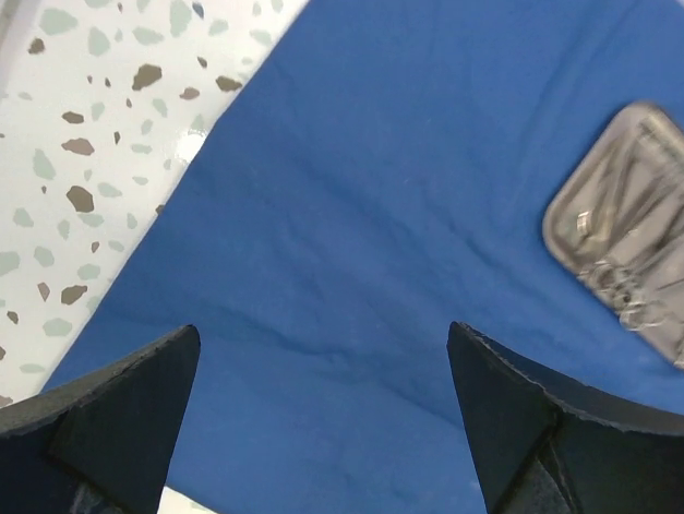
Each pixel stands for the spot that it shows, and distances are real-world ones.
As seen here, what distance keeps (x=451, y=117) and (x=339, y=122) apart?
0.094 meters

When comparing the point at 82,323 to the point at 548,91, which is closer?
the point at 82,323

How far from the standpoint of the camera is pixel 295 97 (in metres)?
0.331

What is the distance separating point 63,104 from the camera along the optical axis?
0.305 meters

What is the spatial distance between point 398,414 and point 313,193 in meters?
0.200

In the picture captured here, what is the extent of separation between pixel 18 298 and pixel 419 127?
33.2cm

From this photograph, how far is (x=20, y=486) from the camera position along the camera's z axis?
0.215ft

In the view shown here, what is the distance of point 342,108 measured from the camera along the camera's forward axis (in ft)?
1.106

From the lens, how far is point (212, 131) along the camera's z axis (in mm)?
323

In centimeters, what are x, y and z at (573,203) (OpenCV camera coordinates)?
(20.5, -4.7, 37.2)

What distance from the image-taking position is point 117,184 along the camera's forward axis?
0.315m

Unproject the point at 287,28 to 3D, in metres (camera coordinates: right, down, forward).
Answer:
(-0.042, -0.175, 0.326)

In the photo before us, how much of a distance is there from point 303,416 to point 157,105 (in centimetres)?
26.8

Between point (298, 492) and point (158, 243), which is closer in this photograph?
point (158, 243)

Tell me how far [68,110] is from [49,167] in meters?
0.043

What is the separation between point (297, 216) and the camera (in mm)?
338

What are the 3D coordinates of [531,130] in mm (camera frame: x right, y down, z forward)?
(163, -109, 362)

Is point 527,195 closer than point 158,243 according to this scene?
No

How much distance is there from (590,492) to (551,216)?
0.344 metres

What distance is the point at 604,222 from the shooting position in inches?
14.88

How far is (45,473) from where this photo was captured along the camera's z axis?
71 mm
